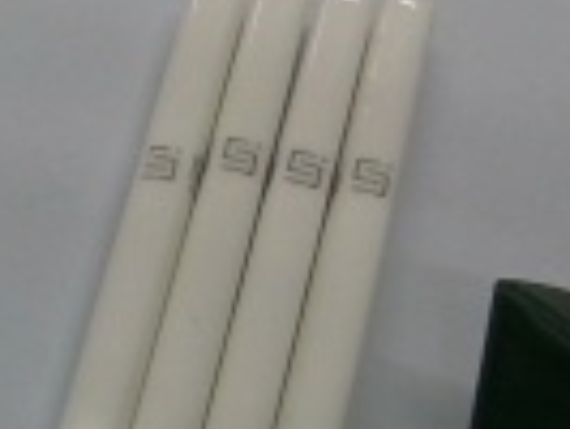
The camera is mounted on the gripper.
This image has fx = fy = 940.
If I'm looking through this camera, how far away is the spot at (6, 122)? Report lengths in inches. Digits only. 4.7
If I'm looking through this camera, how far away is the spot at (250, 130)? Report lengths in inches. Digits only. 4.7
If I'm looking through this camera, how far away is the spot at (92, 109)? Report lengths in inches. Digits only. 4.8
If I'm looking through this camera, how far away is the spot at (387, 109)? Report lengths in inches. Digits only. 4.9
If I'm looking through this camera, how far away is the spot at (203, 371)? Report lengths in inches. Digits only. 4.0
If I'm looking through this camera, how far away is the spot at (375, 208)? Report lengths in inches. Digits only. 4.6
